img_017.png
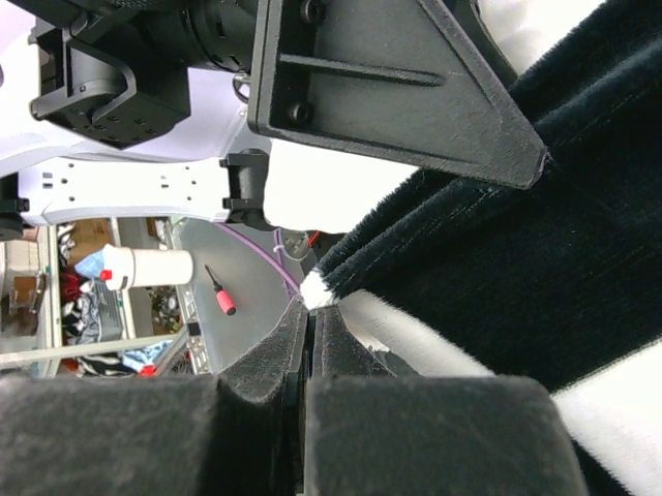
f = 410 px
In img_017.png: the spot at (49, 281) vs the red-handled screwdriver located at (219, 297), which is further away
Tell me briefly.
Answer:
The spot at (49, 281).
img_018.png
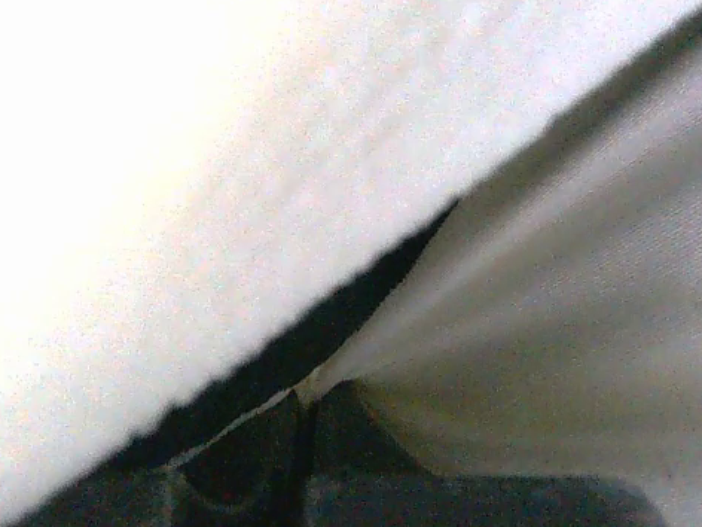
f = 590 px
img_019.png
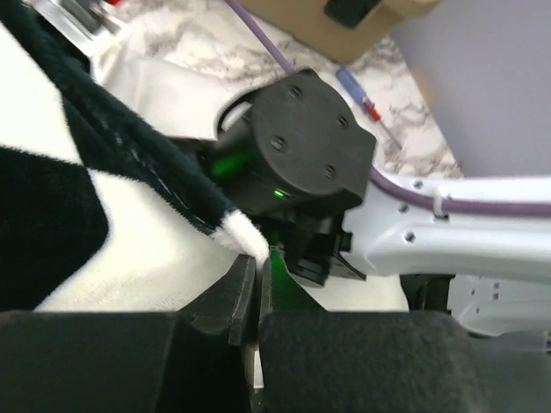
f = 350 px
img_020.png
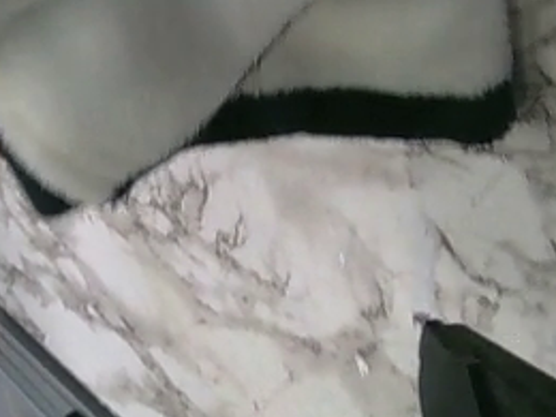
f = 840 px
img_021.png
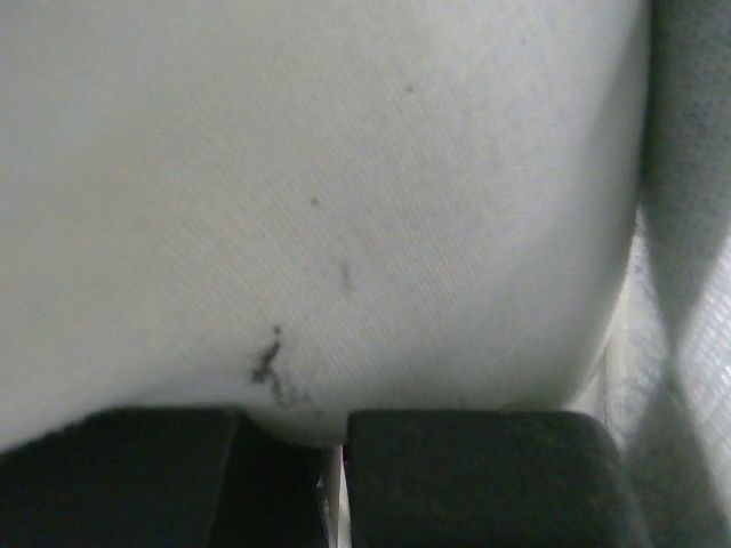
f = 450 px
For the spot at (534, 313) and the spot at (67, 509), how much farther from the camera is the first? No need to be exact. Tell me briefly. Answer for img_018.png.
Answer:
0.08 meters.
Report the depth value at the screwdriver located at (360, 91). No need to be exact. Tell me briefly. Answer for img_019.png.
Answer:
Roughly 0.56 meters.
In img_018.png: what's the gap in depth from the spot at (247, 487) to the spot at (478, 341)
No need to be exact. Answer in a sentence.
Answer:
It's 0.04 meters deeper.
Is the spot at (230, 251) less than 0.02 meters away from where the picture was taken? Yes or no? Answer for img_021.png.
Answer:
No
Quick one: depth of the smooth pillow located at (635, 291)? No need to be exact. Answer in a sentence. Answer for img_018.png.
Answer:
It's 0.11 meters away.
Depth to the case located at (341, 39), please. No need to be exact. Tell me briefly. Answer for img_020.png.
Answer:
Depth: 0.22 meters.
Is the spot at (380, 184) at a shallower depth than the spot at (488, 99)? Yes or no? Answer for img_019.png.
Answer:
Yes
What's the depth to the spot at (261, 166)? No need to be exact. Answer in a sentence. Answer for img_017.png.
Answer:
Its depth is about 0.47 meters.
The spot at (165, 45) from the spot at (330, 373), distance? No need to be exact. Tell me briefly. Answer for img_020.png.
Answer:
Close to 0.20 meters.
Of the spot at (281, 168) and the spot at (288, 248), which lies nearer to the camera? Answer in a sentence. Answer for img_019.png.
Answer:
It's the spot at (281, 168).
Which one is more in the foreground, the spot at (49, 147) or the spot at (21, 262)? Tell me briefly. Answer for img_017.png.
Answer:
Looks like the spot at (49, 147).
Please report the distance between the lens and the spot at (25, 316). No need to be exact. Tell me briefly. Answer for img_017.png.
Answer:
Close to 1.90 meters.
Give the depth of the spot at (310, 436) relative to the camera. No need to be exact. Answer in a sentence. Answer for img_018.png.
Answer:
It's about 0.10 meters away.
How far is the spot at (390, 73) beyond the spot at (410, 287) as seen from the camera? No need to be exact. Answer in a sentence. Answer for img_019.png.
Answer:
It's 0.15 meters farther away.
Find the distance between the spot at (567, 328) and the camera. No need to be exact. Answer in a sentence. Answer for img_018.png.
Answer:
The camera is 0.11 meters from the spot at (567, 328).
